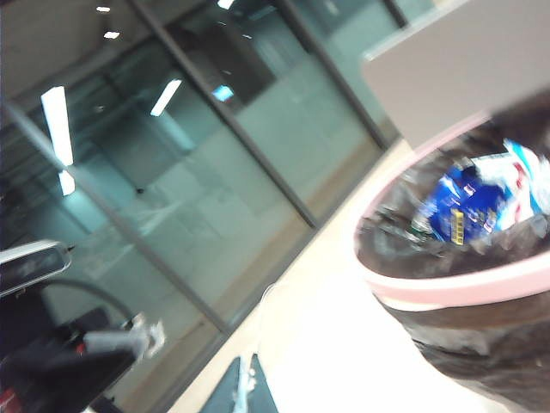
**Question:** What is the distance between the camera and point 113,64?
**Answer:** Approximately 2.77m.

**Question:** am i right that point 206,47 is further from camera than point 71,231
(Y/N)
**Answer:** Y

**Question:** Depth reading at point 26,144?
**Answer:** About 2.48m from the camera.

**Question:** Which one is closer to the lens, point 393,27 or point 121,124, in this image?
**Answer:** That would be point 121,124.

